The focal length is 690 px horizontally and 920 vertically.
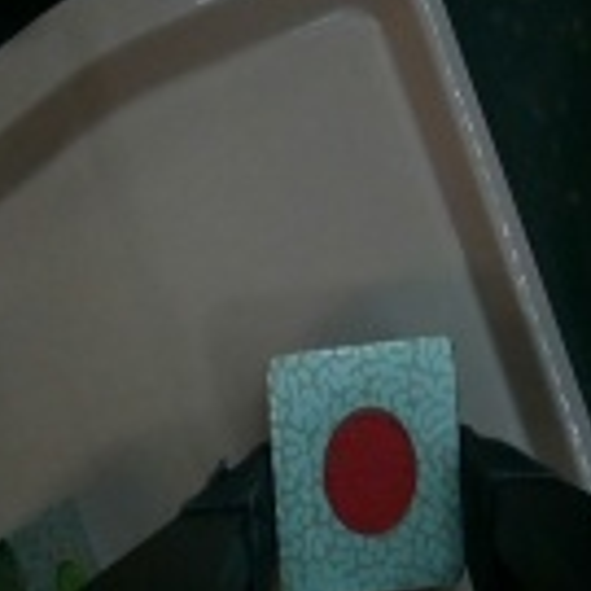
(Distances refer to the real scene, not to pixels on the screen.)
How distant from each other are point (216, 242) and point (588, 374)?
0.089 meters

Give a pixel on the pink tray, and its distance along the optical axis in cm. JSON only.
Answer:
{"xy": [80, 229], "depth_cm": 15.5}

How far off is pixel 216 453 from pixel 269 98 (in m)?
0.060

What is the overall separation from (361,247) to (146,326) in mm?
49

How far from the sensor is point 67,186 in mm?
156

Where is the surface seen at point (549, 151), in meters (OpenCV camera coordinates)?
(0.059, -0.025, 0.160)

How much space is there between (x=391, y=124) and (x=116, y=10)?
61 mm

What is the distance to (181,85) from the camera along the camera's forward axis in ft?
0.515

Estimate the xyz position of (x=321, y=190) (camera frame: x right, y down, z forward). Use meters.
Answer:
(0.006, -0.017, 0.156)

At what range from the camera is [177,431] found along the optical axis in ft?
0.499

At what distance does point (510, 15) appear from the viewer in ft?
0.534

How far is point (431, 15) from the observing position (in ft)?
0.491

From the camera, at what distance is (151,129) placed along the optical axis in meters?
0.157

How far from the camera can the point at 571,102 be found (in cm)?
16.1

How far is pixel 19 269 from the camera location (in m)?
0.154
